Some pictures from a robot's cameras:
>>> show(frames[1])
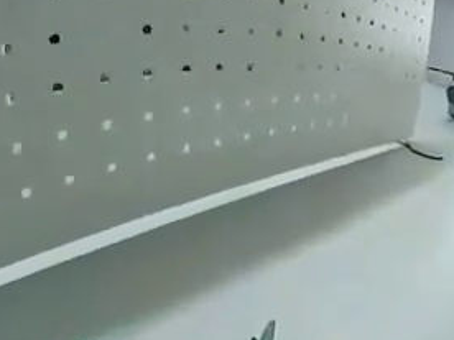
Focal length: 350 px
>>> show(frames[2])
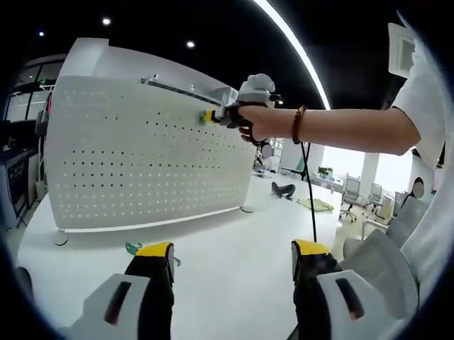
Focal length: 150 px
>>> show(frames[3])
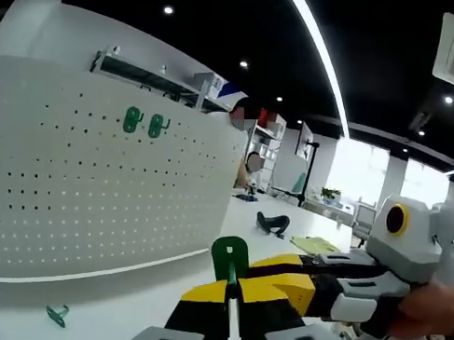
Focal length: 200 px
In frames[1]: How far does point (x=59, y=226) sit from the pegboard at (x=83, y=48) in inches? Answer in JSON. {"result_in": 4.0}
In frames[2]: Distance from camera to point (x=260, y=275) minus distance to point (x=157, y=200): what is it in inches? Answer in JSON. {"result_in": -3.9}
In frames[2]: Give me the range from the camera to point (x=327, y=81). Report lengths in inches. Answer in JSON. {"result_in": 94.6}
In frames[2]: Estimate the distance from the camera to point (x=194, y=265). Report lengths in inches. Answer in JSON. {"result_in": 10.8}
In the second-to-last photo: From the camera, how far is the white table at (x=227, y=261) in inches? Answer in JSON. {"result_in": 12.1}
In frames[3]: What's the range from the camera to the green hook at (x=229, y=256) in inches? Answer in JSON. {"result_in": 5.0}
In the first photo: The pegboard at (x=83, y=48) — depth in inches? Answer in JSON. {"result_in": 6.4}
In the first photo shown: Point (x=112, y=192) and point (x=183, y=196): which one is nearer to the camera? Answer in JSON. {"result": "point (x=112, y=192)"}
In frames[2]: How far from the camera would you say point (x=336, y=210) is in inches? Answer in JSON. {"result_in": 31.9}
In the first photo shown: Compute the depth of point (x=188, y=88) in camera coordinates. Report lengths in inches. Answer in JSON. {"result_in": 8.3}
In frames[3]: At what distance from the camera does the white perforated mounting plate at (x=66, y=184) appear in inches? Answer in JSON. {"result_in": 9.3}
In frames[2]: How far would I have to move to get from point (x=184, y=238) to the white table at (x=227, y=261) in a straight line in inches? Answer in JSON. {"result_in": 5.2}
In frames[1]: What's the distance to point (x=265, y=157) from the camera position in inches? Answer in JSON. {"result_in": 10.9}
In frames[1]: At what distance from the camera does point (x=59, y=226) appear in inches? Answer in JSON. {"result_in": 7.3}
